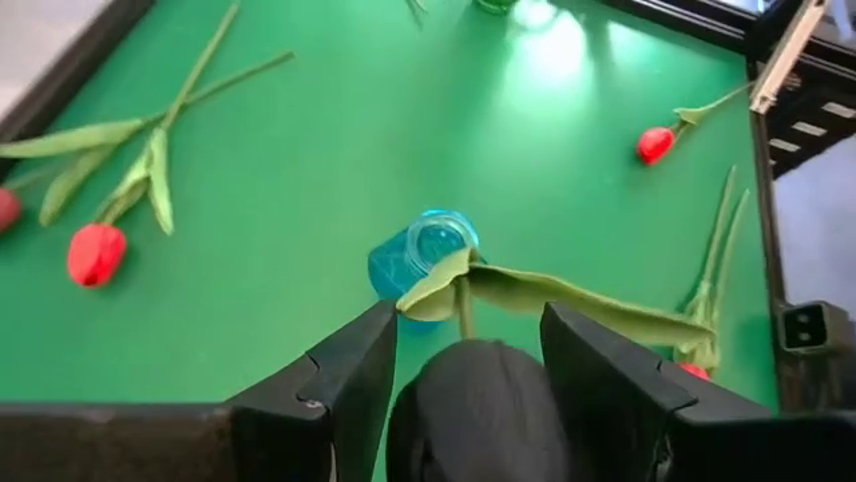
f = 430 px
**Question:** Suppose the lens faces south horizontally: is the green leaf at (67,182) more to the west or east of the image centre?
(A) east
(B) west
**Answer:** (A) east

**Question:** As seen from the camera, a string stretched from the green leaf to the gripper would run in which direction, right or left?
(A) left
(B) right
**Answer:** (B) right

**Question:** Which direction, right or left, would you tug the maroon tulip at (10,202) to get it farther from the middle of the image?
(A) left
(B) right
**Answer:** (A) left

